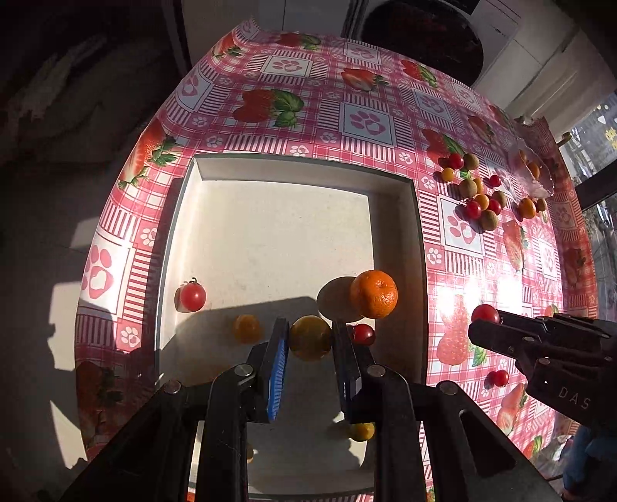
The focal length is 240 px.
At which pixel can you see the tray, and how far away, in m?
[293, 170], 0.210 m

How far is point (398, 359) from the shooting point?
0.638 ft

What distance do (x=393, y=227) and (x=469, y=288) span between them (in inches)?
4.61

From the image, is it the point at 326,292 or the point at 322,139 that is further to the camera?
the point at 322,139

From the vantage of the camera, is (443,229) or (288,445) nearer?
(288,445)

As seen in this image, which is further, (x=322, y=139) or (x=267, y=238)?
(x=322, y=139)

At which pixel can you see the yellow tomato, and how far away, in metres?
(310, 337), 0.110 metres

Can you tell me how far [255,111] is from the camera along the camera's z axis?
249mm

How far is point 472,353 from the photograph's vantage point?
0.683ft

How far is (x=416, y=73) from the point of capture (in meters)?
0.341

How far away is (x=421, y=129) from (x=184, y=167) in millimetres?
320

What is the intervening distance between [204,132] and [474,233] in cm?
35.0

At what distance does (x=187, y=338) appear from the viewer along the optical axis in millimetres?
176

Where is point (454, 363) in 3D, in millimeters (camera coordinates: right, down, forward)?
(152, 105, 203)

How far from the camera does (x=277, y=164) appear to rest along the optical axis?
0.661 ft

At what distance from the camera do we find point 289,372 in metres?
0.181

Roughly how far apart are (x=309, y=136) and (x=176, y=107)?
167 millimetres

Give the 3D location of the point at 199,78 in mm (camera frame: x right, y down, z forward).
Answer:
(-150, -250, 224)

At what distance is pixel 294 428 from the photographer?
0.168m
